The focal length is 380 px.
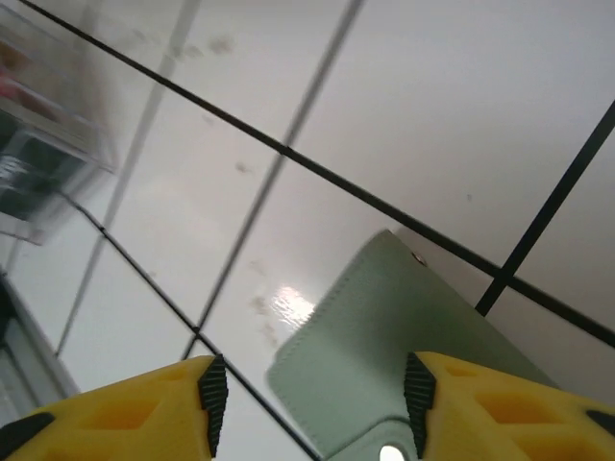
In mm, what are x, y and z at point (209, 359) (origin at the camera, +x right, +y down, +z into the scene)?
(-22, 28, 85)

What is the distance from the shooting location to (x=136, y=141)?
0.731 ft

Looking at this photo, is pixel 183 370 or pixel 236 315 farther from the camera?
pixel 236 315

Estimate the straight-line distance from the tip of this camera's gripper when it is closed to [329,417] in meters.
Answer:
0.056

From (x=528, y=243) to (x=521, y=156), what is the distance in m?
0.028

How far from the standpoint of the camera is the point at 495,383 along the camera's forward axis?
72 millimetres

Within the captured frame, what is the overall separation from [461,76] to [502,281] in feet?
0.231

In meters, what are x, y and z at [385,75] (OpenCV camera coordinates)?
(0.030, -0.060, 0.143)

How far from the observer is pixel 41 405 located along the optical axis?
266mm

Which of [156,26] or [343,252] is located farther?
[156,26]

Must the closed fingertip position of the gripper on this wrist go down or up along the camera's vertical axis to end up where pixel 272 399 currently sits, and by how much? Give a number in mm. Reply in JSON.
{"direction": "down", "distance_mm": 37}

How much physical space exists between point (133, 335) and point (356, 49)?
19.0 cm

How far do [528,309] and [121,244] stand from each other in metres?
0.212

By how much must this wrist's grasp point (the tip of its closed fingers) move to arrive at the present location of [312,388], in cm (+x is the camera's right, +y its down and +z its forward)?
(0.0, 2.4, 5.0)

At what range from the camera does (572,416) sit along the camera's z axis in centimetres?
6.1

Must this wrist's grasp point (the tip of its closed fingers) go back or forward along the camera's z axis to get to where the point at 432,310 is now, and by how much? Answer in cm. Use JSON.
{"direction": "forward", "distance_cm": 2.6}

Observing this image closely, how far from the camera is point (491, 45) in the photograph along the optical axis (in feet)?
0.408

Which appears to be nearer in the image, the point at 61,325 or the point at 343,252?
the point at 343,252

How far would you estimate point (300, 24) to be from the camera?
0.165m

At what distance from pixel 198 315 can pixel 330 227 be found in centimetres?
8.6

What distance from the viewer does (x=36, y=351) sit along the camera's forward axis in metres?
0.275

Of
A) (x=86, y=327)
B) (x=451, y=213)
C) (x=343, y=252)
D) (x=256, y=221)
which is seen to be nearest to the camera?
(x=451, y=213)

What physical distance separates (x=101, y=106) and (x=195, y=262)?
0.135 metres

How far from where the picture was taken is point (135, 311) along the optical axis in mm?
217

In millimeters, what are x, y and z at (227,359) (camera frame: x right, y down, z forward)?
(-38, 59, 179)

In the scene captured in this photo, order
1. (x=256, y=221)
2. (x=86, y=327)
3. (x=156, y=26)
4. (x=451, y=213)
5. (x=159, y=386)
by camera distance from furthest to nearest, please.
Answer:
1. (x=86, y=327)
2. (x=156, y=26)
3. (x=256, y=221)
4. (x=451, y=213)
5. (x=159, y=386)

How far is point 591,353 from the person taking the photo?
0.107 metres
